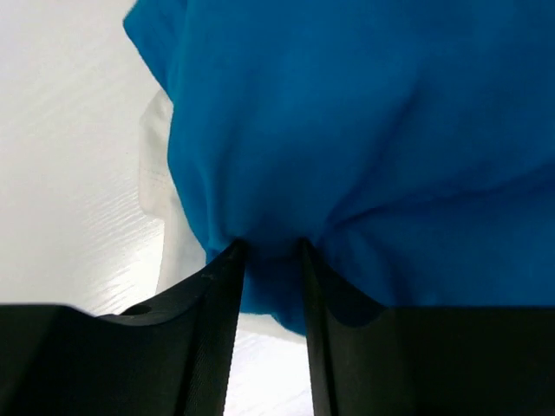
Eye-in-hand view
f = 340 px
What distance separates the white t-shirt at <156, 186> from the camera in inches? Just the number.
7.1

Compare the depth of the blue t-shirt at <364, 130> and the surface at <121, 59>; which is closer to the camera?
blue t-shirt at <364, 130>

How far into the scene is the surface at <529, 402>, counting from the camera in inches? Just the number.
1.1

